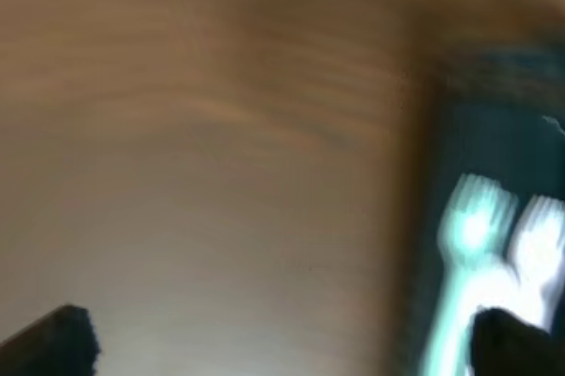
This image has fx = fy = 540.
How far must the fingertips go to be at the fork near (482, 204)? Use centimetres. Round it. 27
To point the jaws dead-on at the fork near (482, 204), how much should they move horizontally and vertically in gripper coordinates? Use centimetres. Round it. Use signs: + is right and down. [13, 11]
